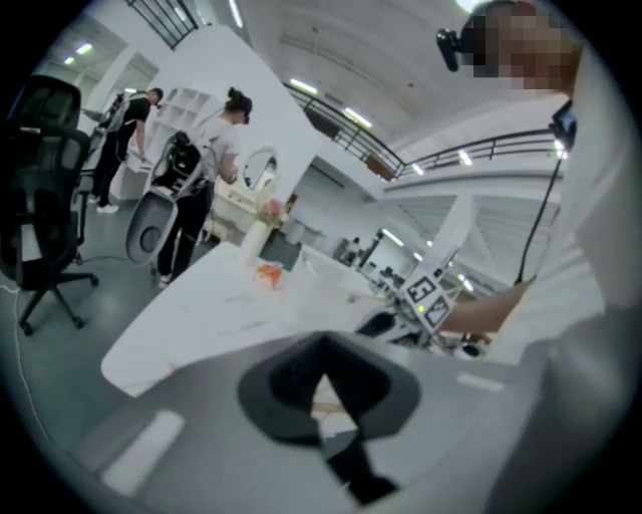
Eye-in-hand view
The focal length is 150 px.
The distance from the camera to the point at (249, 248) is 0.59 m.
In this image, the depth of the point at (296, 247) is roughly 4.37 m.
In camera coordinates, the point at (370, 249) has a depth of 4.92 m.
